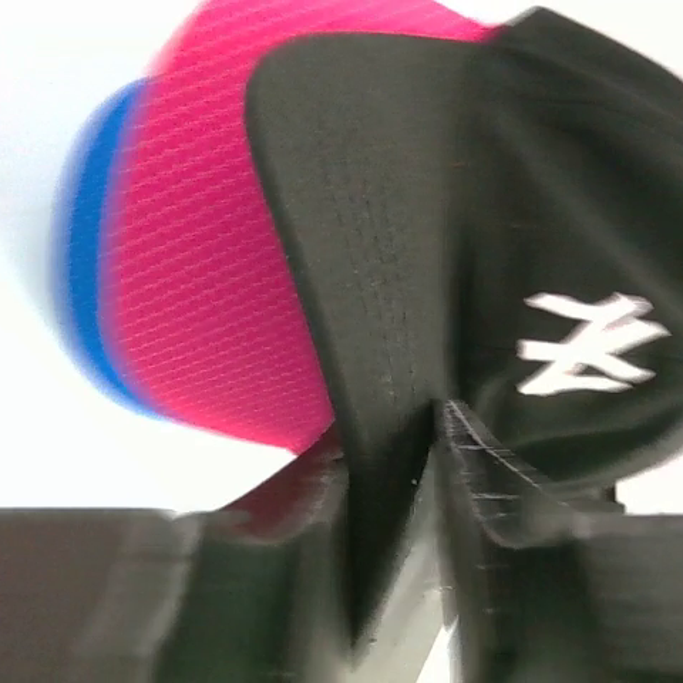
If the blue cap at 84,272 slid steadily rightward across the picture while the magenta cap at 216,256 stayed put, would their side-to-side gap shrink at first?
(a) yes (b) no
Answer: a
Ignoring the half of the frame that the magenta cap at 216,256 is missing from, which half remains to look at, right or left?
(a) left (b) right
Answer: a
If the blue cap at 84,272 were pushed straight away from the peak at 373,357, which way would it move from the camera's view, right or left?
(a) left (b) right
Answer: a
